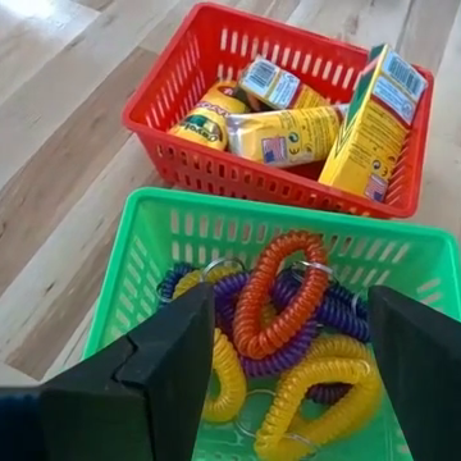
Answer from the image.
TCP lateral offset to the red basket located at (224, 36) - left by 28 mm
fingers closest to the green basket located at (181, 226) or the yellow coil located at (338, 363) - the yellow coil
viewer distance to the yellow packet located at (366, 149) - 223 mm
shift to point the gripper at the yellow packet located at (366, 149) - right by 52 mm / up by 22 mm
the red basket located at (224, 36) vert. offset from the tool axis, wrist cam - up by 84 mm
